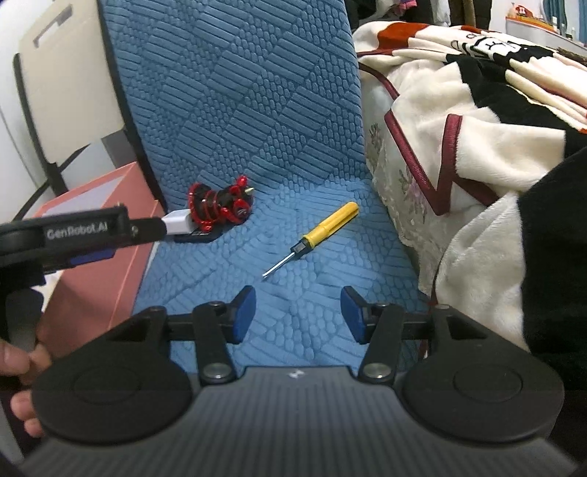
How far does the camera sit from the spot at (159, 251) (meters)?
Looks like 0.384 meters.

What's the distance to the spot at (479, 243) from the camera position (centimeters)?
Around 13.4 centimeters.

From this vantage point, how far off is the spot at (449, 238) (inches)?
It's roughly 7.4 inches from the lens.

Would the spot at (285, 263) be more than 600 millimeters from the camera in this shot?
no

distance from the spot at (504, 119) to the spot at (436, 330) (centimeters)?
Looks like 18.9 centimeters.

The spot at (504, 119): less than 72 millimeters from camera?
no

